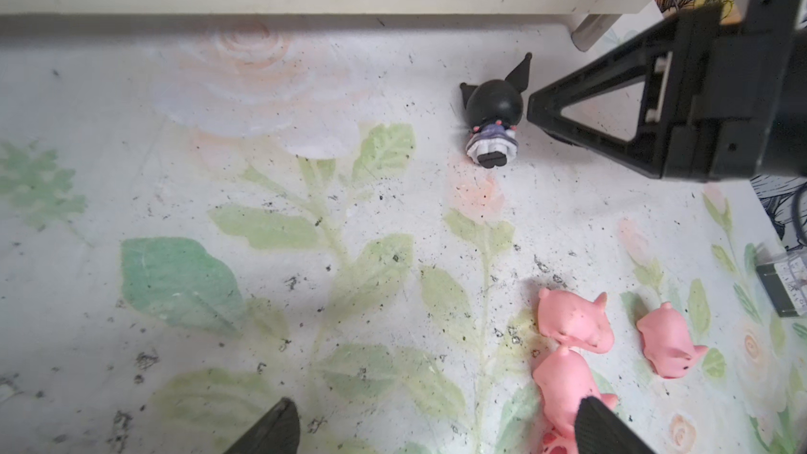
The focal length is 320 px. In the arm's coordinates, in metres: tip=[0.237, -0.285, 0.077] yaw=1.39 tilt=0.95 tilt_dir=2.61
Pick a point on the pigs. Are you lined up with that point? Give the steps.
Pigs: pixel (574, 326)
Where the gripper would land if it went straight down: (376, 408)
Error right in the picture ≈ 0.102 m
Error up in the picture ≈ 0.036 m
Picture right, in the arm's axes = (cos(yaw), sin(yaw)) = (cos(1.39), sin(1.39)) = (0.180, 0.984)
Picture up, in the arm's axes = (-sin(yaw), cos(yaw)) = (-0.984, 0.180)
Move = error right × picture right + error up × picture up = 0.102 × (0.180, 0.984) + 0.036 × (-0.984, 0.180) = (-0.017, 0.107) m
Goal = tip + move = (0.237, -0.285) + (-0.017, 0.107) = (0.220, -0.178) m
Distance to move = √((-0.017)² + 0.107²) = 0.108 m
Lined up (within 0.02 m)? 0.108 ≥ 0.02, so no
